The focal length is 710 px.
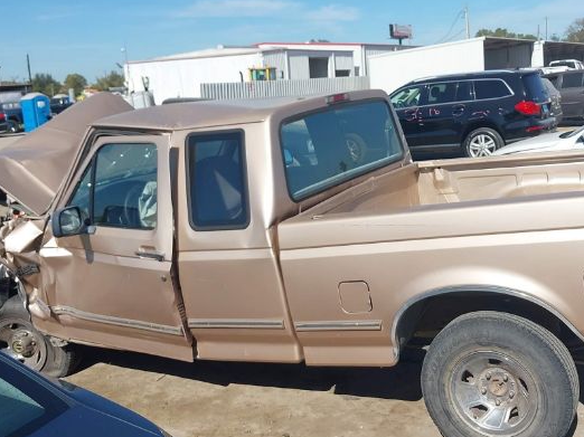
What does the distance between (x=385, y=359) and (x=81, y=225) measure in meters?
2.01

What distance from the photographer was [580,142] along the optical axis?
8.70 metres

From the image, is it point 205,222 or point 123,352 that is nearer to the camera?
point 205,222

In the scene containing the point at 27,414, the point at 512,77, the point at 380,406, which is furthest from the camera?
the point at 512,77

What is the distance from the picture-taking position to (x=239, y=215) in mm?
3991

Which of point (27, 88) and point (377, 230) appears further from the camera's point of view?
point (27, 88)

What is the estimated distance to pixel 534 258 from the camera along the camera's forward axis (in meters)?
3.21

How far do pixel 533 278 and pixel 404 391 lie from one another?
163 centimetres

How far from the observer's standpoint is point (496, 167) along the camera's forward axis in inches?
210

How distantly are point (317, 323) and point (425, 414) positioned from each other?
38.3 inches

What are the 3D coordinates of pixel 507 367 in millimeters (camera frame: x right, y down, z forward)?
(1069, 740, 3467)

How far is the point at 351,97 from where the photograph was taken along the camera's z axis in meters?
4.93

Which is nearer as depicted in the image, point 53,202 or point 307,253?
point 307,253

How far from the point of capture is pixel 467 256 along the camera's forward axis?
3.36 metres

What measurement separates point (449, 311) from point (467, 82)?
11819mm

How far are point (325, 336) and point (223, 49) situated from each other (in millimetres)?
46541

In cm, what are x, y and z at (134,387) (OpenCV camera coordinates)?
(-110, 119, 519)

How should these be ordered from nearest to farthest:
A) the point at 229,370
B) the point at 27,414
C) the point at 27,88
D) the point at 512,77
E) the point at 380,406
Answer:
the point at 27,414, the point at 380,406, the point at 229,370, the point at 512,77, the point at 27,88

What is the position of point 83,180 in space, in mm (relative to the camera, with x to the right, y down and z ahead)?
(-1314, -244, 4656)

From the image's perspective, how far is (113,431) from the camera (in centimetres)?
242

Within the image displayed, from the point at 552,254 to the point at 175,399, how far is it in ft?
9.29

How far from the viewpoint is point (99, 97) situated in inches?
243

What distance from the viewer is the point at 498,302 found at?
3.63 m
